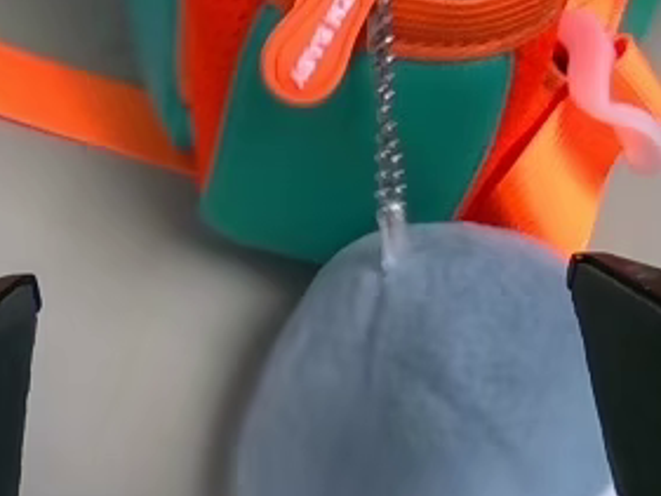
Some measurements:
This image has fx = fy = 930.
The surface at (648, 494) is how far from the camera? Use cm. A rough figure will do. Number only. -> 10
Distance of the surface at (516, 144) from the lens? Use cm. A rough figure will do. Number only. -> 21
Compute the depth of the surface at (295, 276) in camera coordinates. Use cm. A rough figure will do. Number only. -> 26
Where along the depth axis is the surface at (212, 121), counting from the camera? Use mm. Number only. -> 202
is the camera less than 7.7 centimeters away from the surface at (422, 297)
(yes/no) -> No
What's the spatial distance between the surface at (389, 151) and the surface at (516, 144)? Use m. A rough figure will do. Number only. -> 0.04
